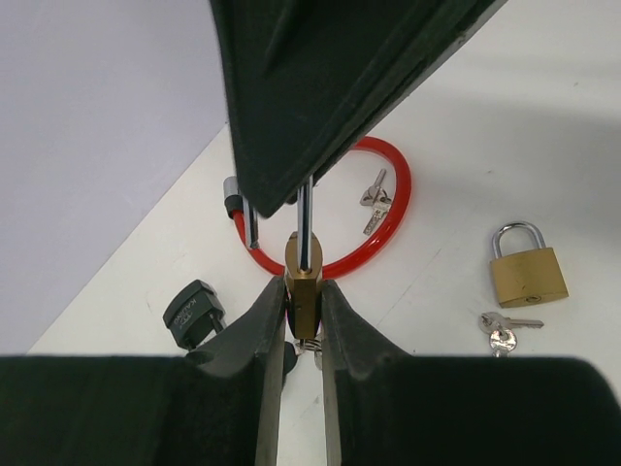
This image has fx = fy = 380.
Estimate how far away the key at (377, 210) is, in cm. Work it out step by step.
Actual size: about 3.5 cm
Opposite edges: (363, 229), (388, 198)
Size in the image = sqrt((388 - 363)^2 + (229 - 198)^2) = 40 px
Depth = focal length * actual size / size in the image = 380 * 3.5 / 40 = 33.2 cm
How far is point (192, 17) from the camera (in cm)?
52.9
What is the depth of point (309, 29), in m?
0.08
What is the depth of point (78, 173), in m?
0.53
